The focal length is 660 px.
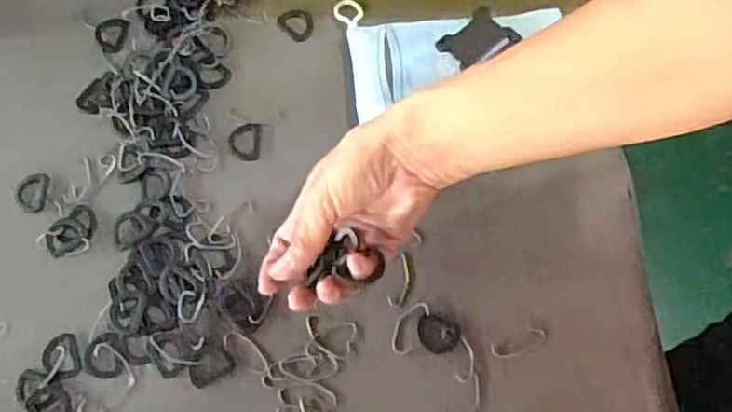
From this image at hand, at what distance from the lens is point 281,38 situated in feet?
1.72

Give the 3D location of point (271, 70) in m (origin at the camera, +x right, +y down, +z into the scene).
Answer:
(-0.075, -0.107, 0.518)

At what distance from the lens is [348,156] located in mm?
366

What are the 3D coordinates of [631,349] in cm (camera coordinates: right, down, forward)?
(18.2, 9.8, 44.8)

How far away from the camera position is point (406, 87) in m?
0.48

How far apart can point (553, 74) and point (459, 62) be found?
0.590 feet

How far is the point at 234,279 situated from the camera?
453mm

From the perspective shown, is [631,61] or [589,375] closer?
[631,61]

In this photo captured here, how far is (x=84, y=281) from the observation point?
0.46m

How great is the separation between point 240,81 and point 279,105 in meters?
0.04

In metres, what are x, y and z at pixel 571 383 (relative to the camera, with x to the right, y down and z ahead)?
(0.138, 0.119, 0.440)

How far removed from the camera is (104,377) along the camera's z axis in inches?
17.02

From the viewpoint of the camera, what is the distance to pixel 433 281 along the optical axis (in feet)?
1.48

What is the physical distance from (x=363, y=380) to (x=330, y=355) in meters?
0.03

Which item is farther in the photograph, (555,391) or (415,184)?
(555,391)

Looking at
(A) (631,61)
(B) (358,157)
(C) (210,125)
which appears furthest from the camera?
(C) (210,125)

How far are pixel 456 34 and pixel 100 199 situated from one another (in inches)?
11.40

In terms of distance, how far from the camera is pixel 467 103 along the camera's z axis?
0.34 meters

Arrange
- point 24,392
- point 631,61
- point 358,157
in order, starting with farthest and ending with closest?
point 24,392 > point 358,157 > point 631,61

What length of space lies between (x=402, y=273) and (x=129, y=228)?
0.20 m

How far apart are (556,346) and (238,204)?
24.4cm

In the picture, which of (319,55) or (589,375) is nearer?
(589,375)

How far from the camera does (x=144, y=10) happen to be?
529mm
